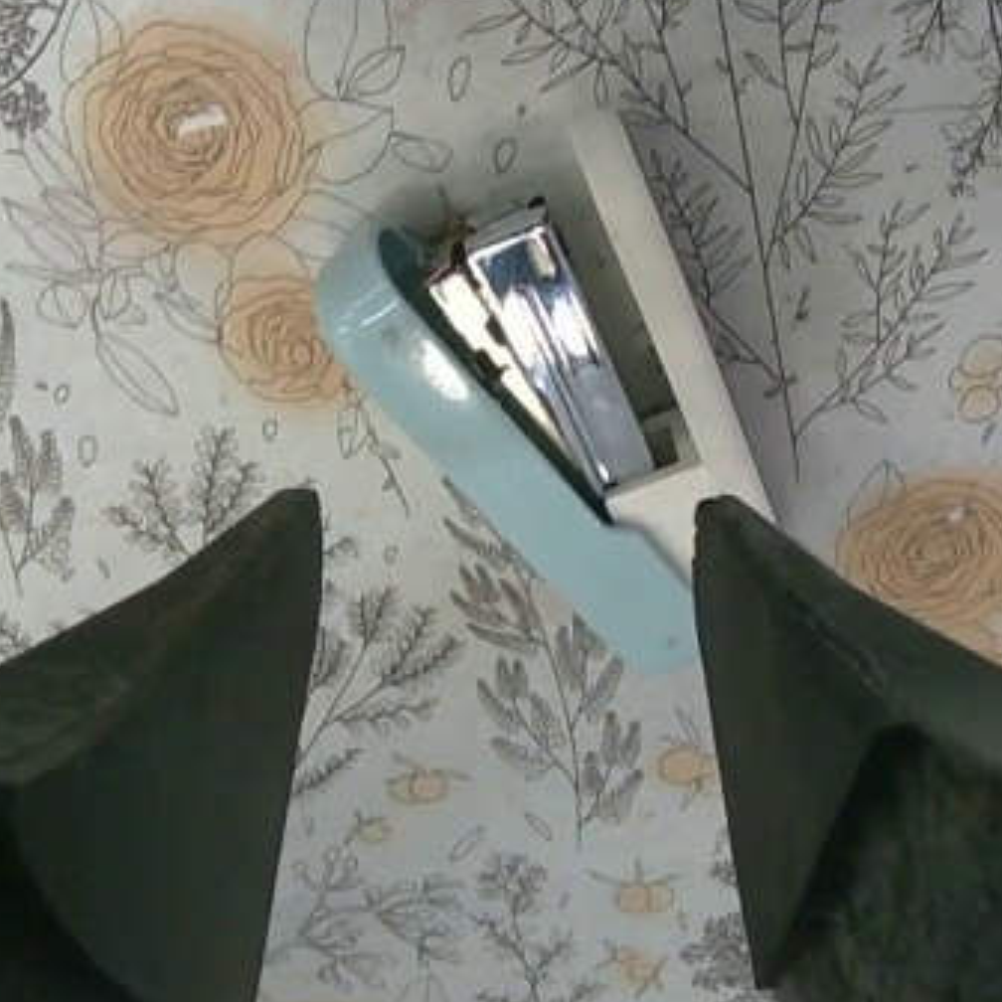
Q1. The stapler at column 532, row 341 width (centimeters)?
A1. 4.9

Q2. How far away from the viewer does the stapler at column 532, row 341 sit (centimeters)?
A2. 19.7

